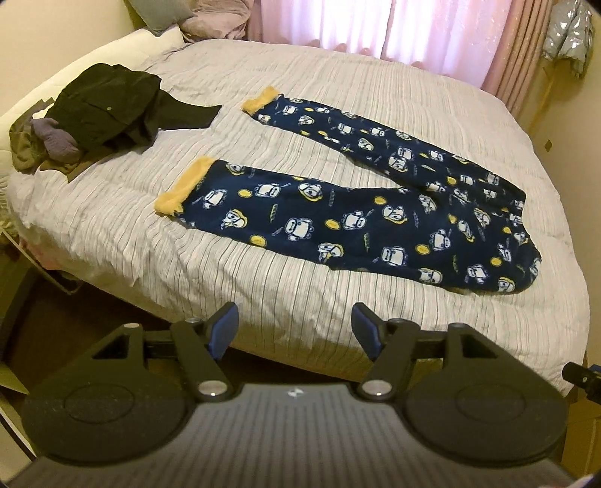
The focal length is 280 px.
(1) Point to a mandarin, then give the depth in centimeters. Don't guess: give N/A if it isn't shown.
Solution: N/A
